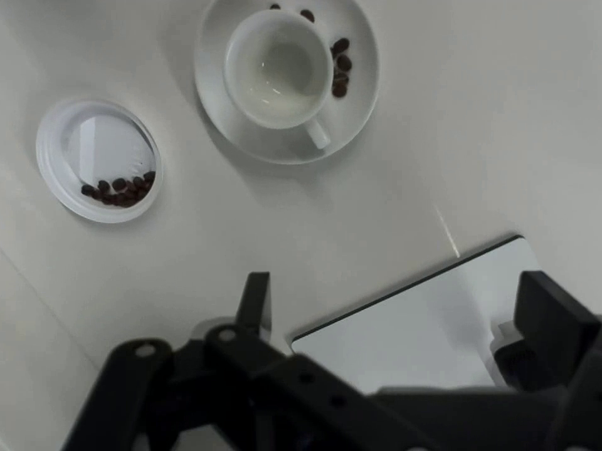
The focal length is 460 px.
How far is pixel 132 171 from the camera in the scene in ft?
1.14

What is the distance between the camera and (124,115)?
327 mm

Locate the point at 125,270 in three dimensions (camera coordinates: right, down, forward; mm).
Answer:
(-145, 37, 382)

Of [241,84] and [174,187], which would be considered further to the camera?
[174,187]

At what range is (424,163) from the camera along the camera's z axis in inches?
12.58

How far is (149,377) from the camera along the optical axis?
0.323ft

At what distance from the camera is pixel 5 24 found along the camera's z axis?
0.33 m

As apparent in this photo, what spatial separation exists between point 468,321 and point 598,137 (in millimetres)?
158

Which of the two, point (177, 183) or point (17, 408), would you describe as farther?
point (17, 408)

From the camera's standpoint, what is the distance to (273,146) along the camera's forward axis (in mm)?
308

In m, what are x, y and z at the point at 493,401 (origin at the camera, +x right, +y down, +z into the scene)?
(0.039, 0.036, 0.093)

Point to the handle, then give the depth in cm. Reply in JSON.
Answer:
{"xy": [318, 133], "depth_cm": 30.8}

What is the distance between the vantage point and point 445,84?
29.9 cm

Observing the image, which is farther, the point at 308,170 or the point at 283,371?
the point at 308,170

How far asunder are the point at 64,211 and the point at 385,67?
269mm

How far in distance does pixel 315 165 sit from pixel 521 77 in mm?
145

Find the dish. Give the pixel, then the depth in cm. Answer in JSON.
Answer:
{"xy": [55, 150], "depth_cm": 34.3}

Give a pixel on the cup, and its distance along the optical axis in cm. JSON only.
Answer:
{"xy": [276, 68], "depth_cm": 29.7}

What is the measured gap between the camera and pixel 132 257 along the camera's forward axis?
37.7 centimetres

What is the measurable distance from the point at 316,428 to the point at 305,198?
10.47 inches
